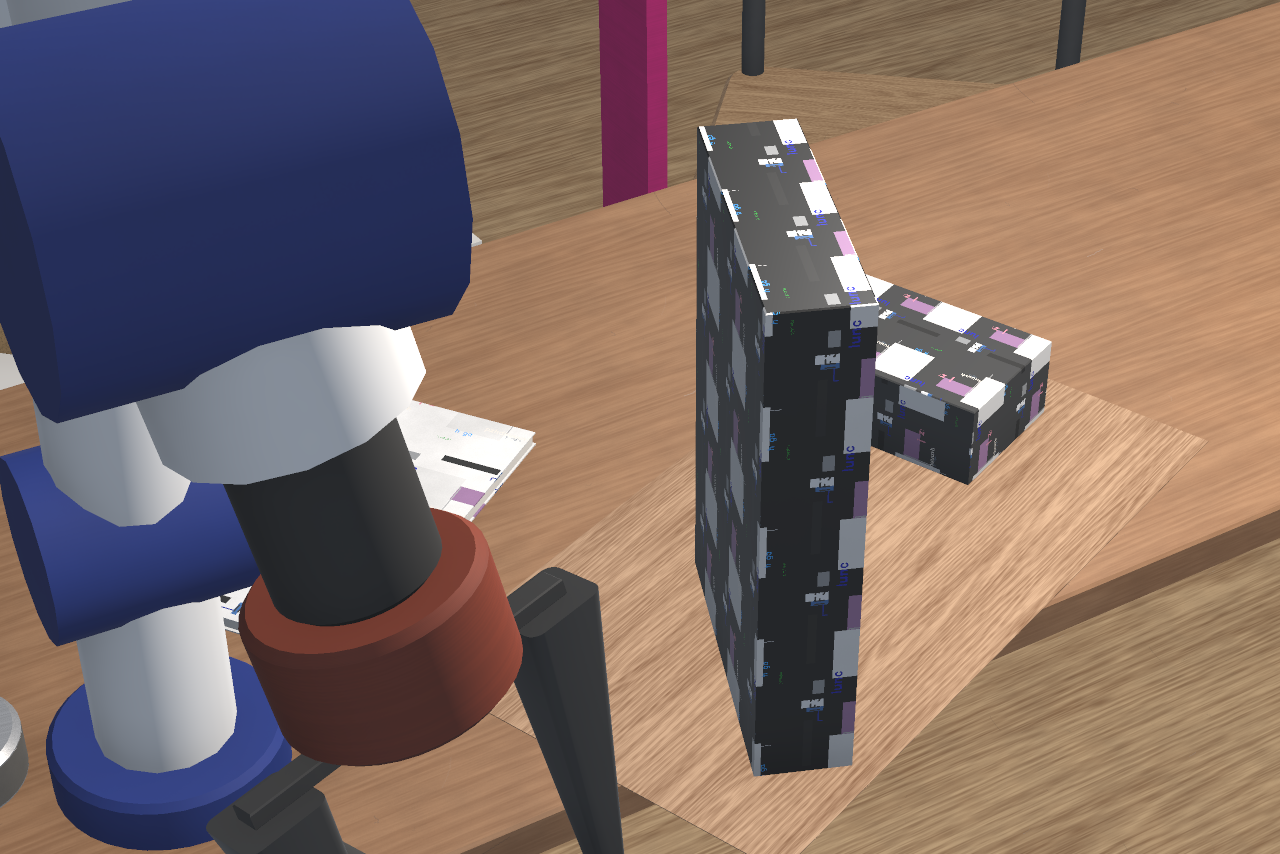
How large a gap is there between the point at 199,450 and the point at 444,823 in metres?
0.70

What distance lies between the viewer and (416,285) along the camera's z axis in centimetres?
61.0

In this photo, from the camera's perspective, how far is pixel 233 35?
58.4cm

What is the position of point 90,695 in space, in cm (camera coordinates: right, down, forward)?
(-29.6, 14.4, 126.8)

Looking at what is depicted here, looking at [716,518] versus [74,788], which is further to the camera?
[716,518]

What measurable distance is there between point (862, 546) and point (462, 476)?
1.250 ft

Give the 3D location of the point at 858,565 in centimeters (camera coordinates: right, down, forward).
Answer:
(11.5, 7.3, 123.8)

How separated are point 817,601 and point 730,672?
0.441 ft

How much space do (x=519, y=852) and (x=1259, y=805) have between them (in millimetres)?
1421

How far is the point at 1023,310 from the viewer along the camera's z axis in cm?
170.6

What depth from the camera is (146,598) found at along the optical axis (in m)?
1.19

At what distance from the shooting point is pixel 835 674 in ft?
4.20

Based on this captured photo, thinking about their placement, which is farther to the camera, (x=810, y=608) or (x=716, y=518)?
(x=716, y=518)

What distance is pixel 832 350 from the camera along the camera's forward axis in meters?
1.16

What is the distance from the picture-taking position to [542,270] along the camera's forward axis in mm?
1757

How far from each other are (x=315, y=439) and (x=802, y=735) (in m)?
0.73

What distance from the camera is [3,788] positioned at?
1.29m

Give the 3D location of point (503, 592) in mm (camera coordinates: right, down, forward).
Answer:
(-40, 49, 694)

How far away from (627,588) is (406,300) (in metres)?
0.85

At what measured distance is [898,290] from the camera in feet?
5.31

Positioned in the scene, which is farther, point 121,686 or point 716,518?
point 716,518
